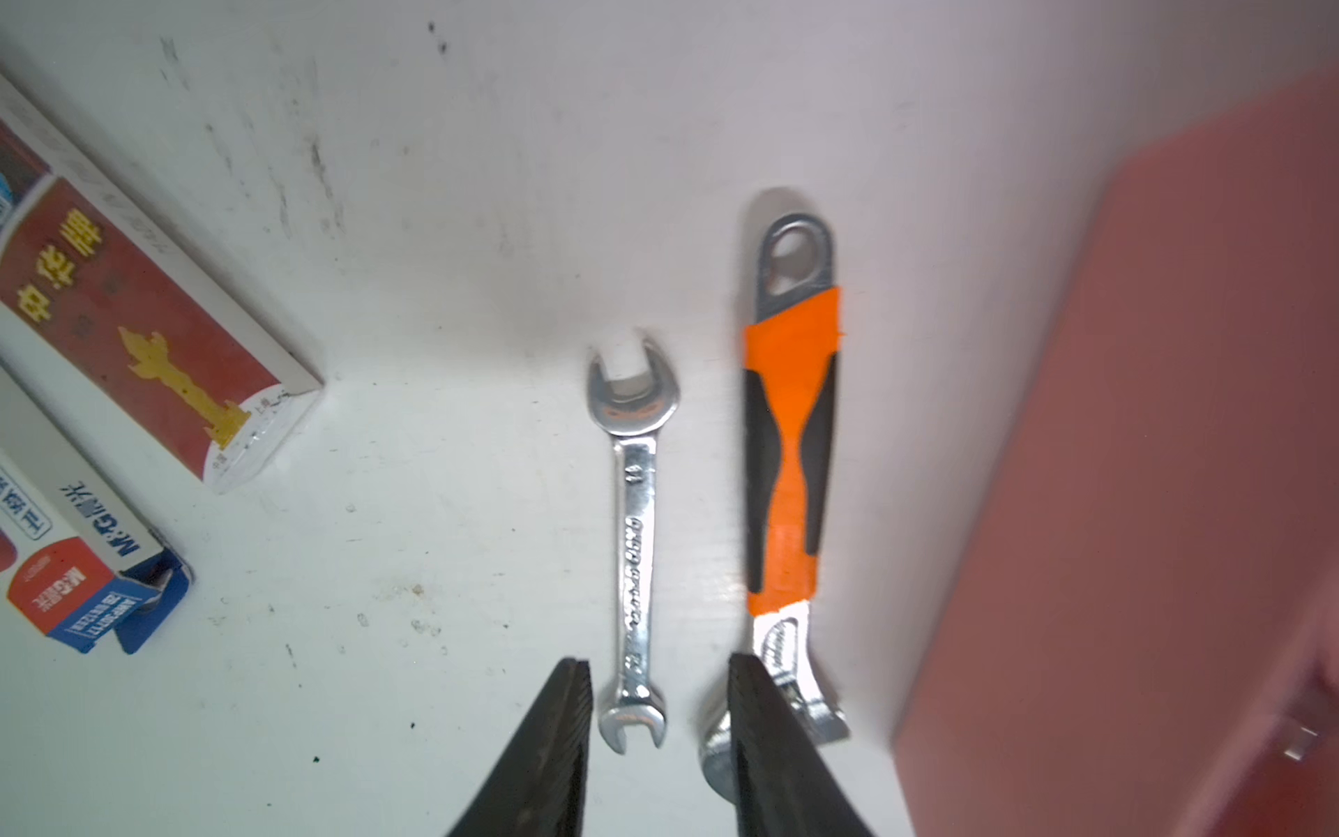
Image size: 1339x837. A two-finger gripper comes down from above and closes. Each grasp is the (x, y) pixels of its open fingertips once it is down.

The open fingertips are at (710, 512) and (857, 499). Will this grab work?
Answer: Yes

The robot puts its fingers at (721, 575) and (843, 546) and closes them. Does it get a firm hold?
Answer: Yes

